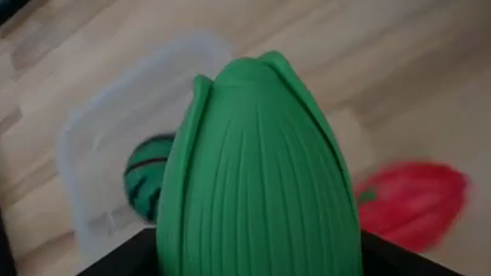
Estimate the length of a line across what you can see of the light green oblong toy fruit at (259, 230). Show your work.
True span ≈ 4.5 cm
Opposite edges: (157, 235), (358, 227)
Apparent span = √((358 - 157)² + (235 - 227)²) = 201 px
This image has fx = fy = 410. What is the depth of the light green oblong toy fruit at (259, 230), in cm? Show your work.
Depth = focal length × true span / apparent span = 410 × 4.5 / 201 = 9.2 cm
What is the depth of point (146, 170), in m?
0.285
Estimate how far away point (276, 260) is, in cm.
8.4
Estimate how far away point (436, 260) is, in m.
0.235
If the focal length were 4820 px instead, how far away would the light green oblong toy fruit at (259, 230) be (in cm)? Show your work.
Depth = focal length × true span / apparent span = 4820 × 4.5 / 201 = 107.9 cm
